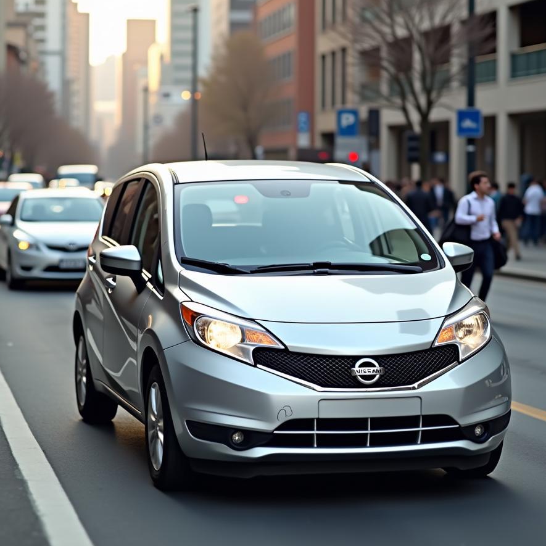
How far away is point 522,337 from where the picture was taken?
14.4 meters

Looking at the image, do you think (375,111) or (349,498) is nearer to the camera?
(349,498)

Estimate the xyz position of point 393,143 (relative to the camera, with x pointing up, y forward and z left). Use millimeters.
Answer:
(5095, 53559, -4731)

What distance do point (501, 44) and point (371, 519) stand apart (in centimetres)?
3641

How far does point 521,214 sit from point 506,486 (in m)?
24.2

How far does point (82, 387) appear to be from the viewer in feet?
28.6

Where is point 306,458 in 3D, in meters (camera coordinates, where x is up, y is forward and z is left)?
(-0.81, 5.99, -0.15)

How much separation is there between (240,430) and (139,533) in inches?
25.9

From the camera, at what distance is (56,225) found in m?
21.1

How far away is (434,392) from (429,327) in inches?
12.9

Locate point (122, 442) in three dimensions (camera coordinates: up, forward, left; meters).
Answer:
(-0.99, 7.94, 0.88)

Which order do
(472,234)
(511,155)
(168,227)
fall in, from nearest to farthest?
(168,227), (472,234), (511,155)

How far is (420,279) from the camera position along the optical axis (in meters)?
6.71

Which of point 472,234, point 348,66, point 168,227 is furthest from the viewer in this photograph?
point 348,66

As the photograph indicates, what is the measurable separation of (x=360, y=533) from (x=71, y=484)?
173cm

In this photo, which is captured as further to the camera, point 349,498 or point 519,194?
point 519,194

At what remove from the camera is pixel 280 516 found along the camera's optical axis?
235 inches

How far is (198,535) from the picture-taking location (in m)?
5.61

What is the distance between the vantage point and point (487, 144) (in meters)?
45.9

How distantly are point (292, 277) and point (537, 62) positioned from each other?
33957mm

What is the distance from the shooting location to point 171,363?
6.26m

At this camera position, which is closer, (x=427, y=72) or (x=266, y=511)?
(x=266, y=511)

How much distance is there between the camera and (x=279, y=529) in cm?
573
